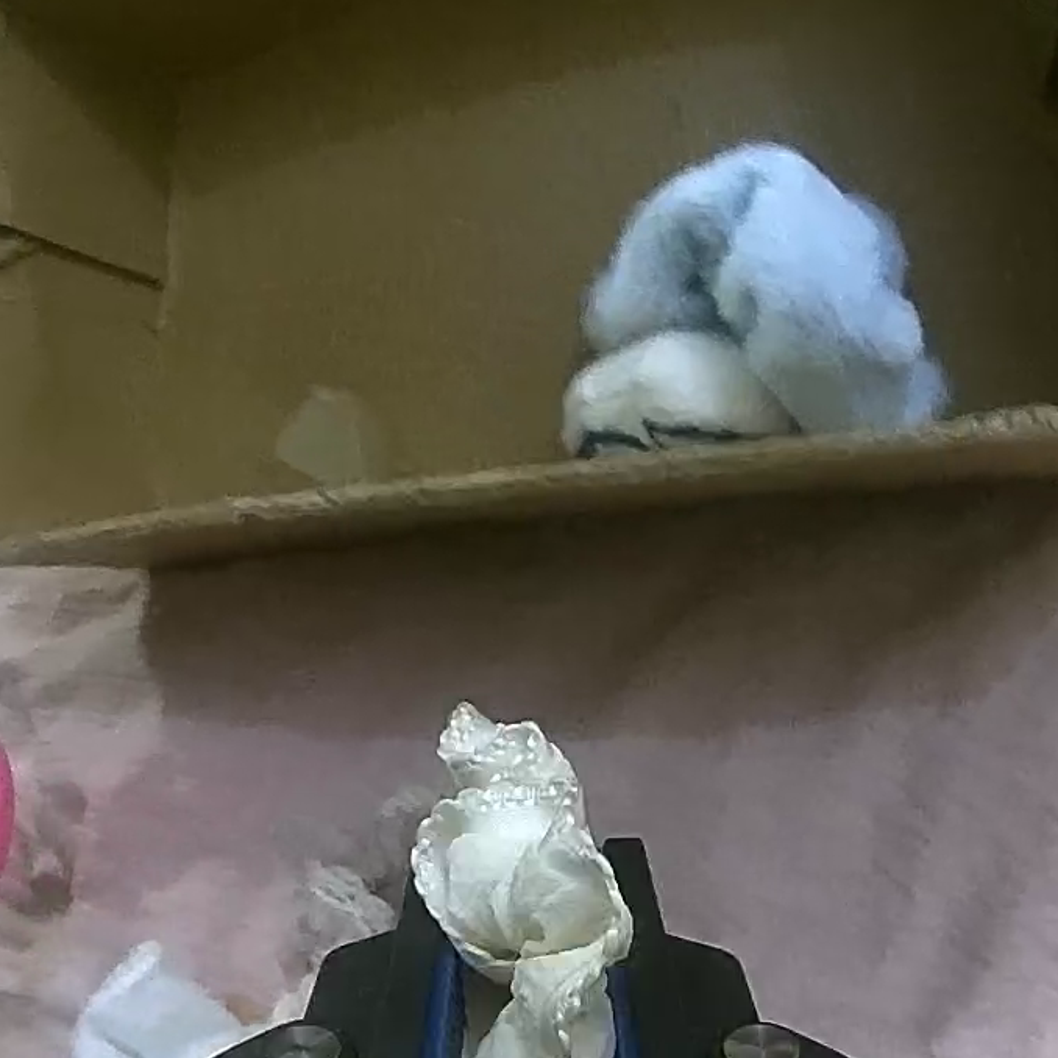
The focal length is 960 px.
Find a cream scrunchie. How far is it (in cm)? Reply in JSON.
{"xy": [526, 888], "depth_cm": 9.7}
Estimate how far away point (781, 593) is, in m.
0.199
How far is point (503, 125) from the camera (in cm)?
24.1
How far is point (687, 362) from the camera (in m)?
0.165
